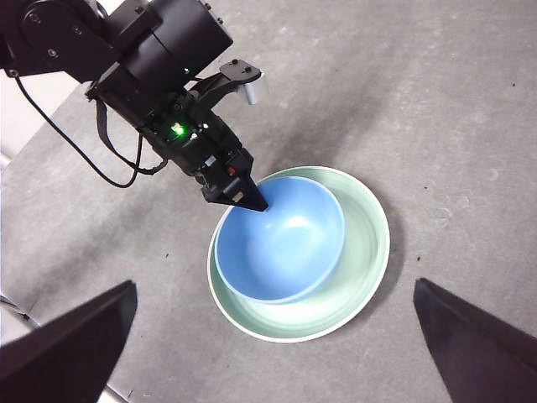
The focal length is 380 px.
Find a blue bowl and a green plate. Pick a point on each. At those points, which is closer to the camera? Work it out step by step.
Blue bowl: pixel (274, 253), depth ≈ 41.2 cm
Green plate: pixel (308, 318), depth ≈ 37.2 cm
Comparison: 37.2 < 41.2
Answer: green plate
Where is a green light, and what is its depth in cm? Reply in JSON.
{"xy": [178, 129], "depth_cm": 31.1}
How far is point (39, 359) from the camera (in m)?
0.08
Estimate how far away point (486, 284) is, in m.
0.33
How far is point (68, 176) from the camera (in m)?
0.64
